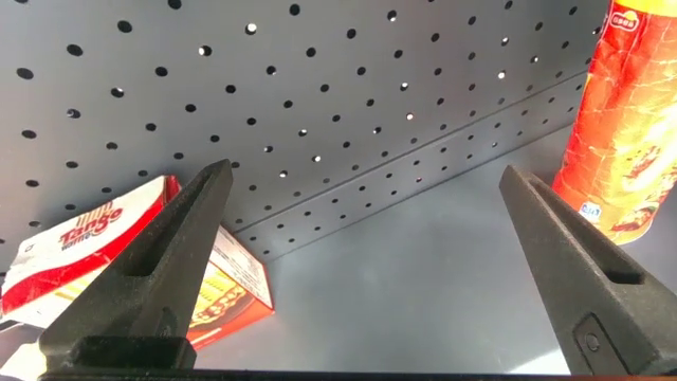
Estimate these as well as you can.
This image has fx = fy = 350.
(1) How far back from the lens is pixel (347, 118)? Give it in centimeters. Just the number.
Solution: 23.2
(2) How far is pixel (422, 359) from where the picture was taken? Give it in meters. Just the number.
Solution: 0.236
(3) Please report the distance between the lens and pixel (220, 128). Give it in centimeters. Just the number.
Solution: 20.6
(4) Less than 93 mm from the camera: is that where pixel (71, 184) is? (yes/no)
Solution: No
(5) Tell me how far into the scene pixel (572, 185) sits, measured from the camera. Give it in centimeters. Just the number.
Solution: 22.2
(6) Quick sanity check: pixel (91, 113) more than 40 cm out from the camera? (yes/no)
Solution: No
